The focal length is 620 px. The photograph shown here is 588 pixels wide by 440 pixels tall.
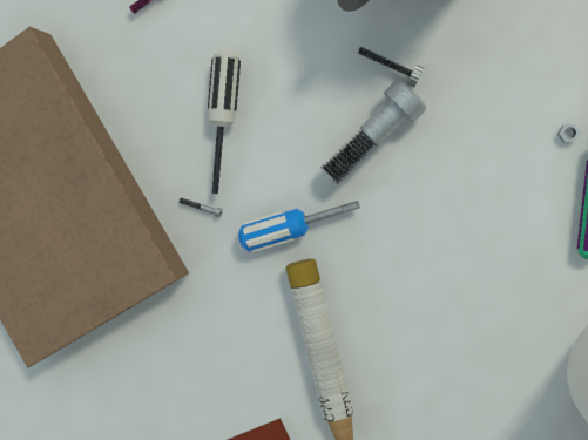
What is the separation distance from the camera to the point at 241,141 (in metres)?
0.385

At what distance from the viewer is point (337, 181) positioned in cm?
36.4

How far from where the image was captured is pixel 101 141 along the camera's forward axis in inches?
14.98

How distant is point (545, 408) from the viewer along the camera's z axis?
14.68 inches

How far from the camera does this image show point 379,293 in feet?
1.251

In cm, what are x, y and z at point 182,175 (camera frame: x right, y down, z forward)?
(-7.1, -2.8, 39.3)

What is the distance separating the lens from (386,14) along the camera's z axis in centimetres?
36.5

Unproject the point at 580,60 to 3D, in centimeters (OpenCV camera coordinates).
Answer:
(16.0, -8.9, 35.2)

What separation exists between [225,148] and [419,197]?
0.122 m

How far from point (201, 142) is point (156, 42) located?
0.227 feet

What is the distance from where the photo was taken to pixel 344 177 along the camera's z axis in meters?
0.364

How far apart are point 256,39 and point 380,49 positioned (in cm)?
7.6

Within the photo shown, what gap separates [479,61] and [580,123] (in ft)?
0.217

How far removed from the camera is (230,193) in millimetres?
389
